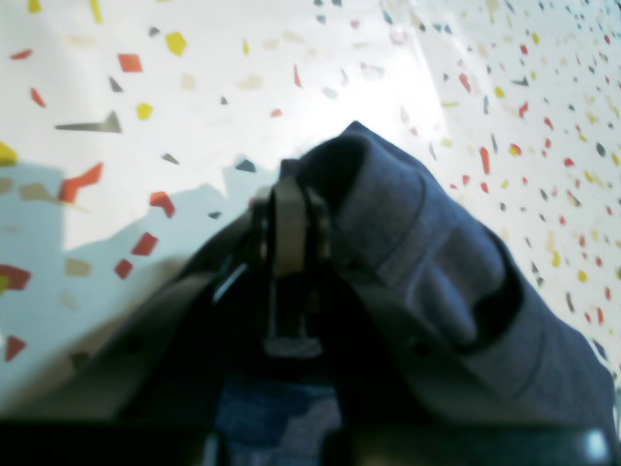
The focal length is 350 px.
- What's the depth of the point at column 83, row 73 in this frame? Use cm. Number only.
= 13
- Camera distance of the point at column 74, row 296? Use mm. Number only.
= 112
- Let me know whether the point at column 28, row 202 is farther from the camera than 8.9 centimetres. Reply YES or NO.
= YES
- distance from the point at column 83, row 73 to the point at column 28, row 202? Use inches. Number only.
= 2
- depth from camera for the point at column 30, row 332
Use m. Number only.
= 0.10
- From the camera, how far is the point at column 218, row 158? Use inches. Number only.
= 6
